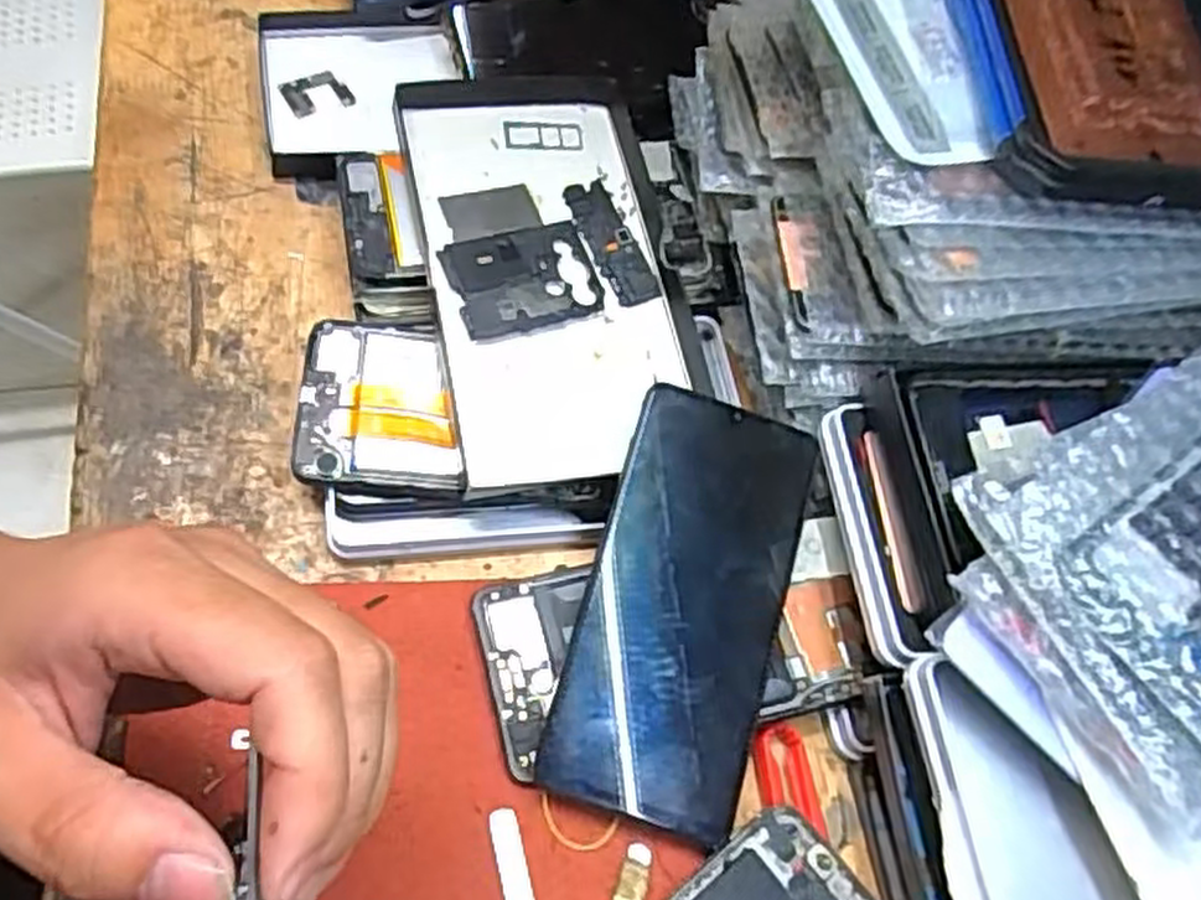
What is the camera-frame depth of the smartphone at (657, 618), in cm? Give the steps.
Edges: (747, 410), (621, 817)
Actual size across the view: about 15.8 cm
Size in the image = sqrt((747 - 621)^2 + (817 - 410)^2) = 426 px
Focal length: about 940 px
Distance = focal length * actual size / size in the image = 940 * 15.8 / 426 = 34.9 cm
